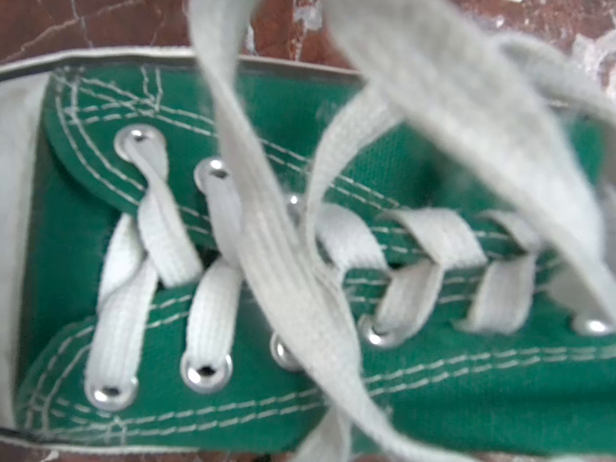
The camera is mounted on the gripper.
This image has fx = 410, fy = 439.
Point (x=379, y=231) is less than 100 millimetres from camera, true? Yes.
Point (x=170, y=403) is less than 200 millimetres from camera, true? Yes.
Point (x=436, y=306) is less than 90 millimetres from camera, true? Yes.
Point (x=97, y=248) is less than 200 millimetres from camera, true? Yes.
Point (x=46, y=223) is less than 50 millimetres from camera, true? No.
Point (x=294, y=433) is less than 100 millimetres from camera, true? Yes.
